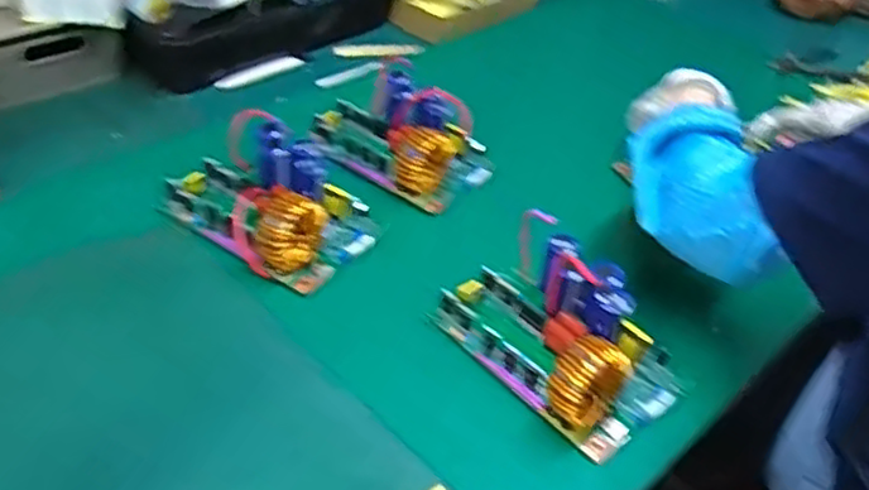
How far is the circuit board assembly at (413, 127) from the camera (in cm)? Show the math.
Edges: (337, 99), (460, 191)
Actual size ≈ 16.6 cm
Size in the image = √((460 - 337)² + (191 - 99)²) = 154 px
Focal length ≈ 800 px
Depth = focal length × actual size / size in the image = 800 × 16.6 / 154 = 86.2 cm
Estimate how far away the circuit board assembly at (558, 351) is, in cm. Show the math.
Edges: (482, 265), (657, 419)
Actual size ≈ 19.2 cm
Size in the image = √((657 - 482)² + (419 - 265)²) = 233 px
Depth = focal length × actual size / size in the image = 800 × 19.2 / 233 = 65.9 cm
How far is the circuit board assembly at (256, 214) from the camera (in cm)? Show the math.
Edges: (207, 157), (354, 258)
Actual size ≈ 17.1 cm
Size in the image = √((354 - 207)² + (258 - 157)²) = 178 px
Depth = focal length × actual size / size in the image = 800 × 17.1 / 178 = 76.9 cm
